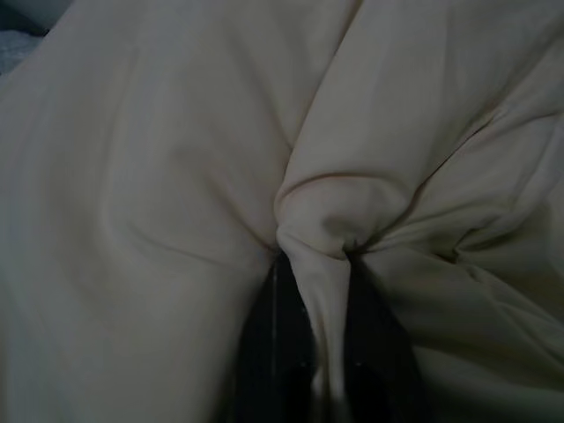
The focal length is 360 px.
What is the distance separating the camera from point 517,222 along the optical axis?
0.09 metres

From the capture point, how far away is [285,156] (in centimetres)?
9.3

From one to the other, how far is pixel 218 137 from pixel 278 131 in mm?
17

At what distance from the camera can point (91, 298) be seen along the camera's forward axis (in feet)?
0.28

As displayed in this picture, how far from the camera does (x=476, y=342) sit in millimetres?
77

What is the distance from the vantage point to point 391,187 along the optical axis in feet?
0.28

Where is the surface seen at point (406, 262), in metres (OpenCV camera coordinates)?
(0.029, 0.013, 0.083)

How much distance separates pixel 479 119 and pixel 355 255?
0.04 meters

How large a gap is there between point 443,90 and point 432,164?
18mm

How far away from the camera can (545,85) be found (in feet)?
0.26

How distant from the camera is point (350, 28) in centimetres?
8.5

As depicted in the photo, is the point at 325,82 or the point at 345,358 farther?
the point at 325,82

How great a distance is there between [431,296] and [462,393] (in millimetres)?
22

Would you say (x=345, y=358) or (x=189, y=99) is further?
(x=189, y=99)

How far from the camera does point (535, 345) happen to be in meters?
0.08

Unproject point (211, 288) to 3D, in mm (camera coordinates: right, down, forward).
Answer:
(-17, 20, 89)

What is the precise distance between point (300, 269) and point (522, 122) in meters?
0.06

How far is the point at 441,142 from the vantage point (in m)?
0.09

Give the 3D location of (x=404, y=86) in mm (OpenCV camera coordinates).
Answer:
(29, -29, 85)

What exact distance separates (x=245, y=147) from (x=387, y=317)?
0.05m
